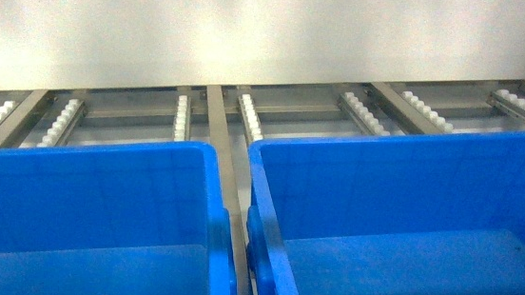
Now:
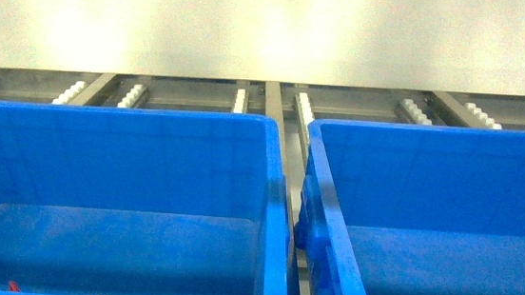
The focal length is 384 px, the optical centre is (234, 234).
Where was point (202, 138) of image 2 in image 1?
[139, 170]
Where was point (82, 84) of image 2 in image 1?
[11, 104]
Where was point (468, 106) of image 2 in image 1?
[405, 95]
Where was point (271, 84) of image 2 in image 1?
[212, 88]
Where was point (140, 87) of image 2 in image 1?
[75, 102]
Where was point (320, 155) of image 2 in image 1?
[261, 183]
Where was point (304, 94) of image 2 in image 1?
[247, 96]
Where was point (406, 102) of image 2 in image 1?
[347, 95]
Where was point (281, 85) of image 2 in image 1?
[222, 88]
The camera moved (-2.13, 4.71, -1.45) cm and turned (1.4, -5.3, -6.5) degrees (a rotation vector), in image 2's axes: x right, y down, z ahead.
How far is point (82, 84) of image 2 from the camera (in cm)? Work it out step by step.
Match in image 1: (11, 104)
Lens distortion: small
Without the rotation = (11, 104) rotated by (-1.4, 5.3, 6.5) degrees = (72, 99)
Disparity in y = 99 - 84 = 15 px
Pixels from centre = 99 - 234 = -135 px
Depth = (focal length * move down - pixels from centre * move ahead) / disparity = (384 * 4.71 - (-135) * (-1.45)) / 15 = (1808.64 - 195.75) / 15 = 1612.89 / 15 = 107.5 cm
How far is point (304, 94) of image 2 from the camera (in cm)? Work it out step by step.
Match in image 1: (247, 96)
Lens distortion: small
Without the rotation = (247, 96) rotated by (-1.4, 5.3, 6.5) degrees = (298, 110)
Disparity in y = 110 - 94 = 16 px
Pixels from centre = 110 - 234 = -124 px
Depth = (focal length * move down - pixels from centre * move ahead) / disparity = (384 * 4.71 - (-124) * (-1.45)) / 16 = (1808.64 - 179.8) / 16 = 1628.84 / 16 = 101.8 cm
